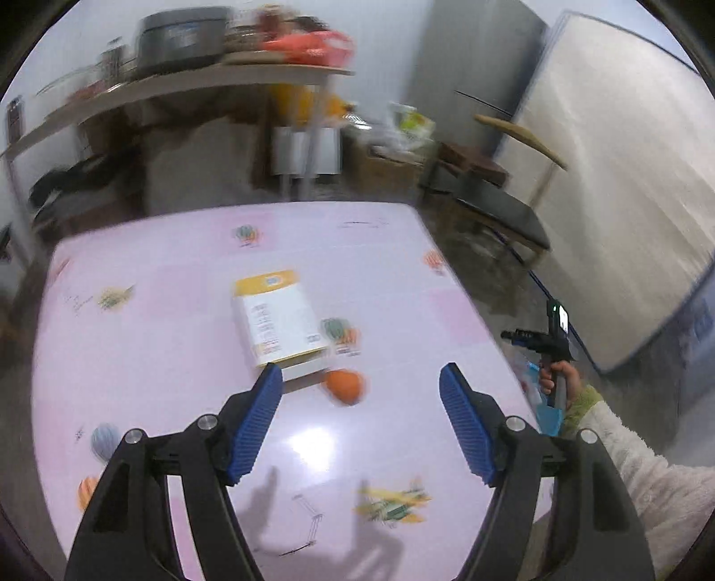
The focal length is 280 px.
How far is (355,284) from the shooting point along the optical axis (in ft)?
1.226

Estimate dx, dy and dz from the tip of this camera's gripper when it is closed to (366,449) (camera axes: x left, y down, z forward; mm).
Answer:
(-8, 108, 105)

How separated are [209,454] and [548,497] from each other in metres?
0.364

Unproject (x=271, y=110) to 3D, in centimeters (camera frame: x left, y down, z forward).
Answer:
(46.8, -102.2, 117.0)

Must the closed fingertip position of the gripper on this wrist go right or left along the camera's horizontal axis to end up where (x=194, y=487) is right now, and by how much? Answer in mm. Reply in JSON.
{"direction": "left", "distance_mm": 41}

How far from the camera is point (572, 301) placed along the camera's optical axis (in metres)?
1.128

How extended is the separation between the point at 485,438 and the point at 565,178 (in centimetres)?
159.5

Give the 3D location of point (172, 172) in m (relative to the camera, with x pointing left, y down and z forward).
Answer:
(0.737, -0.508, 0.820)

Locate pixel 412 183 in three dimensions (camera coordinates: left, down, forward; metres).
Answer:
(-0.296, -0.640, 1.398)

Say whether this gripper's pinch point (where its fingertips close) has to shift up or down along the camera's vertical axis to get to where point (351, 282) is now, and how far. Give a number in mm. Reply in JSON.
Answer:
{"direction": "up", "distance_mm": 59}

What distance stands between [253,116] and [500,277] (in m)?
1.520

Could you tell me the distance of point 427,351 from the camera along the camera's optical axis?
1.072 feet

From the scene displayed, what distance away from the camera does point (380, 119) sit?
5.537 ft

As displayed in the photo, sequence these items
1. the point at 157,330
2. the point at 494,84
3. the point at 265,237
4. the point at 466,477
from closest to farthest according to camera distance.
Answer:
the point at 466,477, the point at 157,330, the point at 265,237, the point at 494,84

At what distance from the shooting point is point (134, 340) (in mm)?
246

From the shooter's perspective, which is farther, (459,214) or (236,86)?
(236,86)

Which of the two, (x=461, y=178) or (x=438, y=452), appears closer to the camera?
(x=438, y=452)

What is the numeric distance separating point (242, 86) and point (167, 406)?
1534 mm

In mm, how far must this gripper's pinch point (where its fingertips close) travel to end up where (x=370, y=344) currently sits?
188

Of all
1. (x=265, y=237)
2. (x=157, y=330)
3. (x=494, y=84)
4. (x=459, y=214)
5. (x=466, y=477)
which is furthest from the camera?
(x=494, y=84)

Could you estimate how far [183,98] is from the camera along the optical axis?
954 millimetres

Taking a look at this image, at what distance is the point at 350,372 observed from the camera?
0.885 feet

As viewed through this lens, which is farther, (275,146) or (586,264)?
(275,146)

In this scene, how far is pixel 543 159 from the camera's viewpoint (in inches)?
44.82

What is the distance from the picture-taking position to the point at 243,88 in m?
1.033

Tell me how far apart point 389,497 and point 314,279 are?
27.6cm

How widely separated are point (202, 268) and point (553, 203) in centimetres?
158.7
